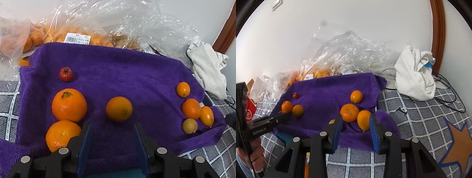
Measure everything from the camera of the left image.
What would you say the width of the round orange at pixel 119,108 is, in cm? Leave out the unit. 3.5
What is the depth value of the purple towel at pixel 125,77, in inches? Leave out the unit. 9.9
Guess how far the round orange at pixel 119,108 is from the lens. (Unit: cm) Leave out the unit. 16.3
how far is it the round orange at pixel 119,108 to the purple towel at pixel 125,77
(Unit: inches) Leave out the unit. 4.1
